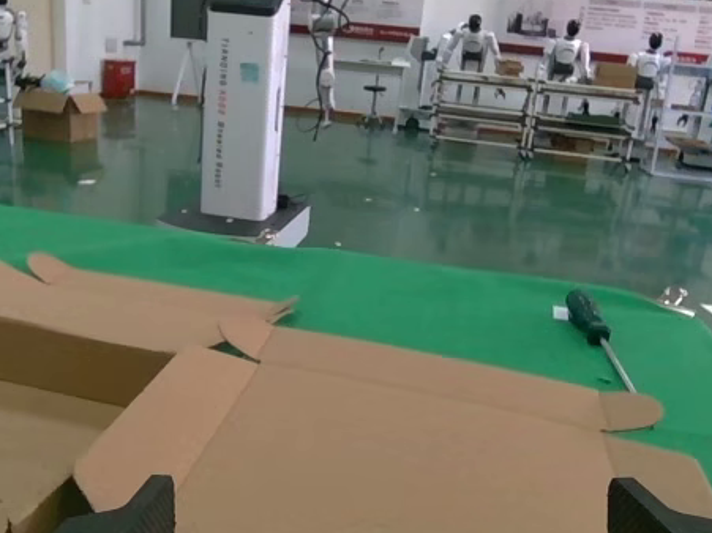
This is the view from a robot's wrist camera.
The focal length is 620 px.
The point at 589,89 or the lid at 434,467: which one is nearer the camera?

The lid at 434,467

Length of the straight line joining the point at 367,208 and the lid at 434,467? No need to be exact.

3.7m

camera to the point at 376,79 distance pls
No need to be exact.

6.5m

